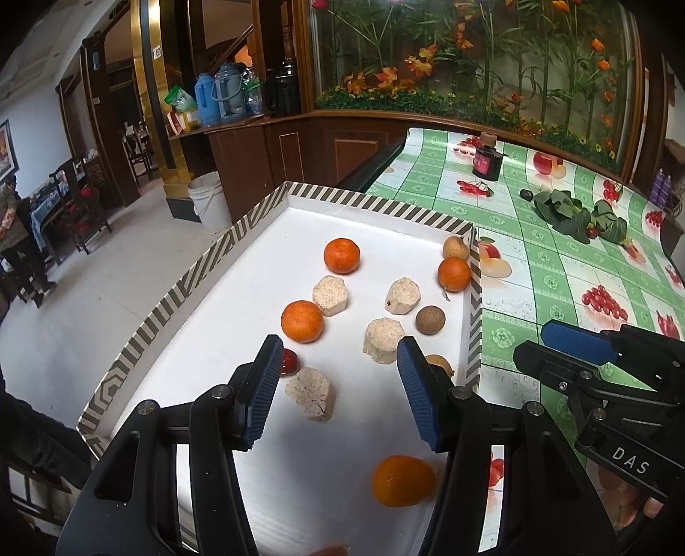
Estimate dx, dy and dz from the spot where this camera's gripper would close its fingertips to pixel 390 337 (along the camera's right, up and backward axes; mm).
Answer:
(35, -5, -45)

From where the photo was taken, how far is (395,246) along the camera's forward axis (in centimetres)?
27.2

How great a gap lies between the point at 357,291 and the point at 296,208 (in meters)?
0.148

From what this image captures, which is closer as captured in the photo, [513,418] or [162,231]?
[513,418]

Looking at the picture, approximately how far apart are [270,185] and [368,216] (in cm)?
125.5

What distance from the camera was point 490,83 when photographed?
836mm

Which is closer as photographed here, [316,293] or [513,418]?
[513,418]

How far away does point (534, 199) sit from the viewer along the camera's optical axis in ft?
1.223

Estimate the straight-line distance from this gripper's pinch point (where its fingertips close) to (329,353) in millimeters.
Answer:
58

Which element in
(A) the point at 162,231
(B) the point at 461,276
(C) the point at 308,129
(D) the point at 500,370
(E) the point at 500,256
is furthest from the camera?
(A) the point at 162,231

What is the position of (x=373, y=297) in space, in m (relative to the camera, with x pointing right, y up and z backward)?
(0.029, -0.016, -0.223)

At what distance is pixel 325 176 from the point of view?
1416mm

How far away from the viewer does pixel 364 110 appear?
109.5 cm

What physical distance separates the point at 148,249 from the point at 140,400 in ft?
6.548

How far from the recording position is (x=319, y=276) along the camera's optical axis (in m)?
0.239

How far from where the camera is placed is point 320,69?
3.445 feet

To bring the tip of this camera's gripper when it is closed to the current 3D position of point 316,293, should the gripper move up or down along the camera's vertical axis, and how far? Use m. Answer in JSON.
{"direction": "up", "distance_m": 0.024}

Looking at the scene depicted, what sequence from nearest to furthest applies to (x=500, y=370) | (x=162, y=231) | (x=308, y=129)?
(x=500, y=370) < (x=308, y=129) < (x=162, y=231)

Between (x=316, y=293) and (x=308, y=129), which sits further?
(x=308, y=129)

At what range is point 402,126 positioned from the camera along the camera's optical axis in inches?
42.09

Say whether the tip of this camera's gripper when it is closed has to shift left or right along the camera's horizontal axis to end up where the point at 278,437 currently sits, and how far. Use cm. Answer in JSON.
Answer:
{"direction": "left", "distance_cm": 3.8}

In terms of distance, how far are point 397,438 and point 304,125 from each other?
142.2 cm

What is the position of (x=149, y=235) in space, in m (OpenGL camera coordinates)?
(-1.610, 0.378, -1.794)

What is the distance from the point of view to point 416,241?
27.8 cm

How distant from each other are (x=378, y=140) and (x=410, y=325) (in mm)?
1214

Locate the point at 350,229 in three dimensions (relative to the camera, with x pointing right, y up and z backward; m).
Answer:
(0.012, 0.055, -0.290)

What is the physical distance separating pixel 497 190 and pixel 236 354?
47.5 cm
